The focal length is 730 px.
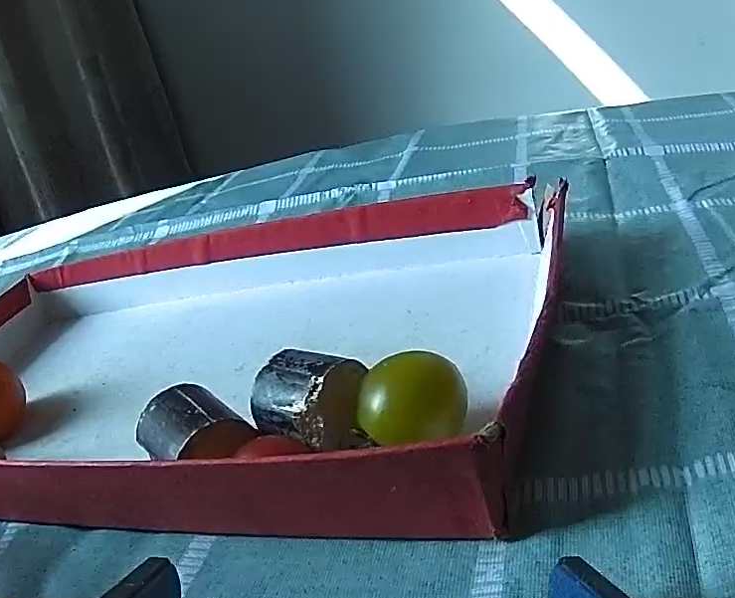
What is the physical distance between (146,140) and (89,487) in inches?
50.26

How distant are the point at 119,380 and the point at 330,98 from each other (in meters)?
1.006

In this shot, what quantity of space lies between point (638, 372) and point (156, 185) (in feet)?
4.312

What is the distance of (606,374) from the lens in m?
0.247

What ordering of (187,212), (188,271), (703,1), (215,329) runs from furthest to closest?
(703,1) > (187,212) > (188,271) > (215,329)

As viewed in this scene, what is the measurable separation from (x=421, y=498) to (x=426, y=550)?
0.019 meters

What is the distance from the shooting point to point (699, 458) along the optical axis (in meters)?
0.196

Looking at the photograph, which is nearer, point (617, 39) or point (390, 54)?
point (617, 39)

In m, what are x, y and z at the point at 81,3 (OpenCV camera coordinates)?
(-0.529, -0.567, 1.250)

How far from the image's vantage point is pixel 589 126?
0.562m

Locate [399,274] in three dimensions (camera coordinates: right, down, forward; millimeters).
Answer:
(15, -12, 362)

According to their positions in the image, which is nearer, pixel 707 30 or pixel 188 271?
pixel 188 271

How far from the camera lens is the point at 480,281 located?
33.4 cm

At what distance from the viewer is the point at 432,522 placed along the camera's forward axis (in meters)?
0.192

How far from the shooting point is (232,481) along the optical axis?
0.200 metres

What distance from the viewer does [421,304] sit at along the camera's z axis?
1.077ft

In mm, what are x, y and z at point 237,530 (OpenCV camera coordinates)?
(-40, 69, 215)

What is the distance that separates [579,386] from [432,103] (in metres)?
1.008

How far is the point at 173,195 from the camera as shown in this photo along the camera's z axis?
68.4cm

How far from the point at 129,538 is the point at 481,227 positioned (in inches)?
8.34

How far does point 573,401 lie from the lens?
0.238m

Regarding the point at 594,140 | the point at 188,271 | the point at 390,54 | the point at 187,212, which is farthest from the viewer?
the point at 390,54

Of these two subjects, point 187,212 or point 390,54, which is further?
point 390,54
